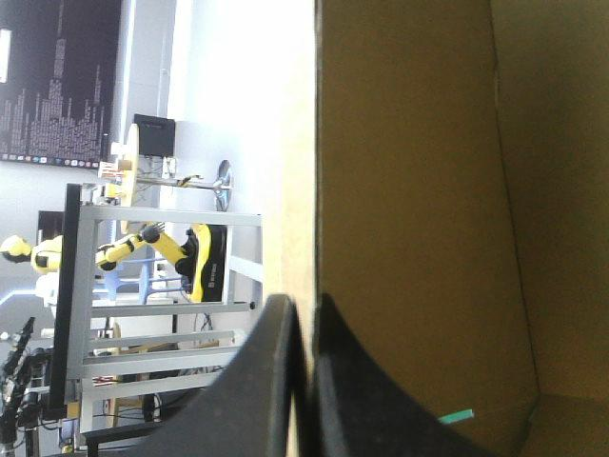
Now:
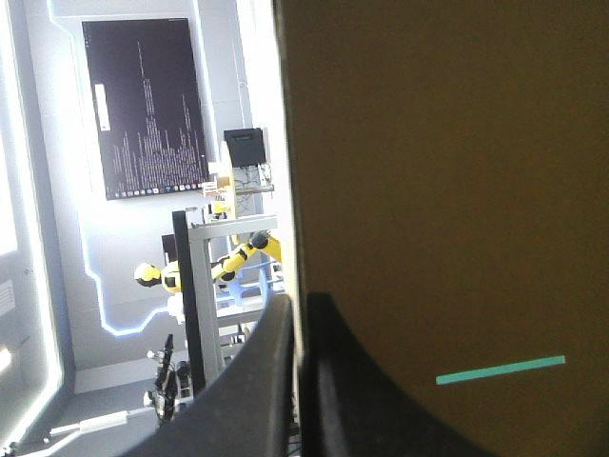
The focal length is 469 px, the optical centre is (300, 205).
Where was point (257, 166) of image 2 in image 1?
[162, 158]
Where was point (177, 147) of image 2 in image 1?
[79, 118]
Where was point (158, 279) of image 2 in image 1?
[27, 256]
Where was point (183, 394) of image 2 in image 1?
[34, 383]
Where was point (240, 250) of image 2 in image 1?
[127, 241]
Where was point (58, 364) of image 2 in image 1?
out of view
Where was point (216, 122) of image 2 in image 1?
[128, 103]
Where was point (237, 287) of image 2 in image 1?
[114, 279]
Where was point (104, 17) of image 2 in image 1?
out of view
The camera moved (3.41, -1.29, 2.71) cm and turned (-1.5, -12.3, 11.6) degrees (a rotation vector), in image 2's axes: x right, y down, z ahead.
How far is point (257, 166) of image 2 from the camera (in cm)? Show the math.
In image 1: (162, 158)
Lens distortion: small
Without the rotation = (162, 158) rotated by (1.5, 12.3, -11.6) degrees = (258, 165)
Disparity in x = 258 - 257 = 1 px, too small to triangulate
Depth by eye ≈ 566.1 cm
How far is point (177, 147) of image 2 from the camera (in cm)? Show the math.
In image 1: (79, 118)
Lens distortion: small
Without the rotation = (79, 118) rotated by (1.5, 12.3, -11.6) degrees = (178, 146)
Disparity in x = 178 - 177 = 1 px, too small to triangulate
Depth by eye ≈ 568.6 cm
